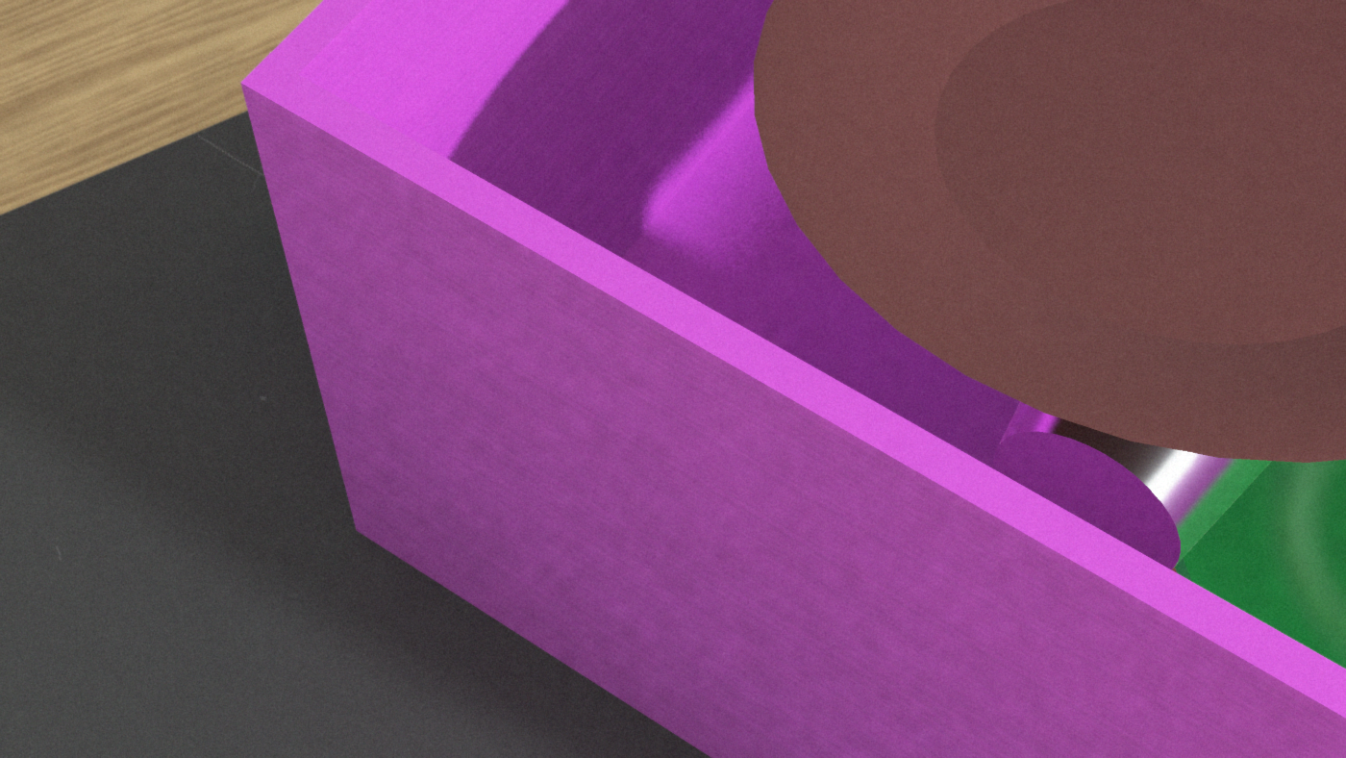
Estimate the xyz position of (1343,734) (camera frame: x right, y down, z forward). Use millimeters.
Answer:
(133, 71, 461)

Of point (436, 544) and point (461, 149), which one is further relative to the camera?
point (436, 544)

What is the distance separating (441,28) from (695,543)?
0.146 m

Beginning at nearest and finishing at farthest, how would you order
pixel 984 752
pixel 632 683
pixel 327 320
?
pixel 984 752
pixel 327 320
pixel 632 683

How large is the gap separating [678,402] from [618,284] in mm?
34

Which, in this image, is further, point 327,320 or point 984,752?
point 327,320

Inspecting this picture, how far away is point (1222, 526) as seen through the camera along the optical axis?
26.01 inches

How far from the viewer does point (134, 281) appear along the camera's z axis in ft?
2.560

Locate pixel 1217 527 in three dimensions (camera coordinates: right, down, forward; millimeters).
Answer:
(155, 42, 659)

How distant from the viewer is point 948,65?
61.3 centimetres

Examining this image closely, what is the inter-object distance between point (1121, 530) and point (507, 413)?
0.519 ft

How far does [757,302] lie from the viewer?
0.770 meters

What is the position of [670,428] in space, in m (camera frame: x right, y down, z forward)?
(-0.001, 0.012, 0.541)

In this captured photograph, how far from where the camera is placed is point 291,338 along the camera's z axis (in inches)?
30.23

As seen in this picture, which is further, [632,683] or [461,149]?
[632,683]

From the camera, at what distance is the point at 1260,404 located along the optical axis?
530mm

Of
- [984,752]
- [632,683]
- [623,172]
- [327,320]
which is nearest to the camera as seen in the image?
[984,752]

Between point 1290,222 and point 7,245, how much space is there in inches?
17.06

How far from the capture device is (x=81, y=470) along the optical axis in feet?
2.433

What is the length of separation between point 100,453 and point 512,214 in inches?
10.79

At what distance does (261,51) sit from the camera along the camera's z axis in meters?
1.746

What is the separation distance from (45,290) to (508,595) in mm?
207

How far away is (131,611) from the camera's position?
71.5 cm
